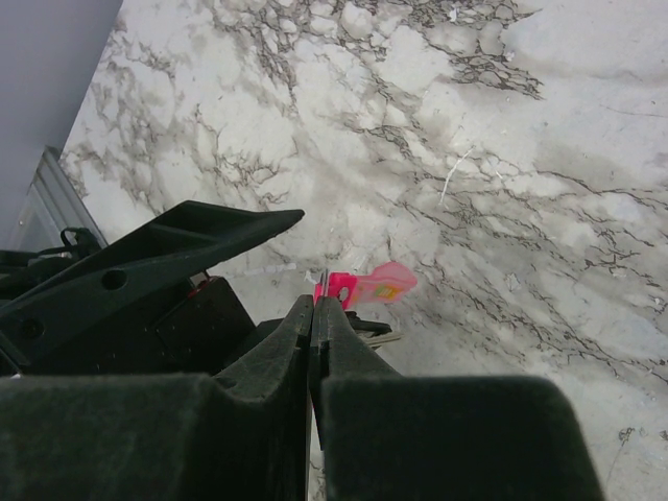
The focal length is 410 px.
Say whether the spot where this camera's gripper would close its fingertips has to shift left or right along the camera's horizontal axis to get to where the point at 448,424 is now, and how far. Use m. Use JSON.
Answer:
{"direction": "right", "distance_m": 0.016}

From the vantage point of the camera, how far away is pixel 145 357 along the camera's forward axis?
0.19 meters

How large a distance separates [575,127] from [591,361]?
0.14 metres

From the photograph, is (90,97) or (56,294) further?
(90,97)

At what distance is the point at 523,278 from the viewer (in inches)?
9.94

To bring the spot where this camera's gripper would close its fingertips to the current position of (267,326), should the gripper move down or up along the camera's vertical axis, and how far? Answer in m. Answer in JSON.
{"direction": "down", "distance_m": 0.024}

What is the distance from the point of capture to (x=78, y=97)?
2.042 ft

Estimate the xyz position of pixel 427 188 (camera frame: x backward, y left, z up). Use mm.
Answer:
(-291, -65, 45)

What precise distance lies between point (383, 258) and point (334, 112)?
131 mm

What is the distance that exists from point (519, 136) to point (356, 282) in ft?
0.51

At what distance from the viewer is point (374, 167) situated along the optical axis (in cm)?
31.6

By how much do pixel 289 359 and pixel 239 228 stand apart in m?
0.11

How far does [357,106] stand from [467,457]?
0.33 meters

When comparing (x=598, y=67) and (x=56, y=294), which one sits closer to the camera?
(x=56, y=294)

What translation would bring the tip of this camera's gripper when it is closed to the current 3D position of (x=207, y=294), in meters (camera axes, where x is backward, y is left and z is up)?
(-0.074, 0.063, -0.005)

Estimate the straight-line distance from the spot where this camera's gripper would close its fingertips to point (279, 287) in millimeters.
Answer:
216

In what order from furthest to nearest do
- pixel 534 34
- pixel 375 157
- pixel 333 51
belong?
pixel 333 51 > pixel 375 157 > pixel 534 34

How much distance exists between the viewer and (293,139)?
36.2 cm

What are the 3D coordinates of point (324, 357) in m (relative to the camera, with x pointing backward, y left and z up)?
(-0.089, 0.003, -0.023)

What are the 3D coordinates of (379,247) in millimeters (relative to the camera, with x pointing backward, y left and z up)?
(-309, -33, 3)

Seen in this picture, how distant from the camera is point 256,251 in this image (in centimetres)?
37.8

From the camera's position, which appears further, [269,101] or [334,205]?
[269,101]

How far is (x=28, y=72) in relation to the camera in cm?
56.6

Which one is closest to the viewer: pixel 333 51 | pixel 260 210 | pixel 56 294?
pixel 56 294

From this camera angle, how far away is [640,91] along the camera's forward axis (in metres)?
0.23

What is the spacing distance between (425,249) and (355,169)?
0.287 ft

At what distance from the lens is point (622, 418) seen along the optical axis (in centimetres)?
22.0
